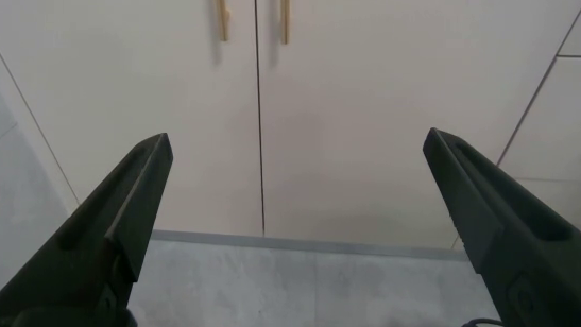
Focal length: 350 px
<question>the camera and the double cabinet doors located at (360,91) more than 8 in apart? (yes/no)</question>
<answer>Yes</answer>
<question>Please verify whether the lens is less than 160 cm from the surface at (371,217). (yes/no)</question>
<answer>Yes</answer>
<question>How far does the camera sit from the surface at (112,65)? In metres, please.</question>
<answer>0.491 m.</answer>
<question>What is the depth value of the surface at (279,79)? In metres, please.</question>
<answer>Close to 0.495 m.</answer>
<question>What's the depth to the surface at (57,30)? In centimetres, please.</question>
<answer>Around 46.0 cm.</answer>
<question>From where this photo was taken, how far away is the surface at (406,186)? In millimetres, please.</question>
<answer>Somewhere near 620 mm.</answer>
